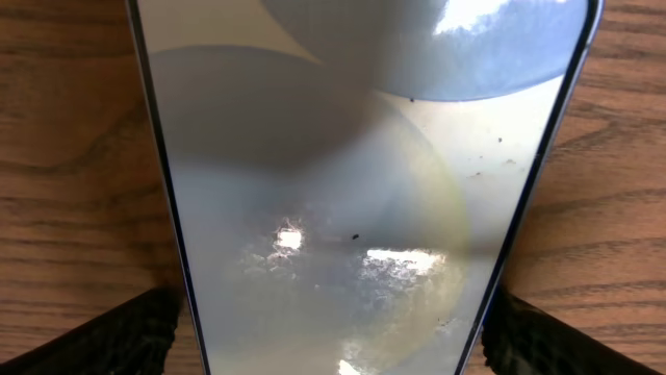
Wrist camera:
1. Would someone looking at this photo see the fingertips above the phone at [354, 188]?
No.
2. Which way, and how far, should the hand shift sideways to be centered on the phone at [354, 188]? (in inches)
0.2 inches right, approximately.
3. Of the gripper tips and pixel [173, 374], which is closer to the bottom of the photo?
Pixel [173, 374] is closer to the bottom edge than the gripper tips.
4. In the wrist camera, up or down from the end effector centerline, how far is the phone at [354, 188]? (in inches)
Should be 1.7 inches up.
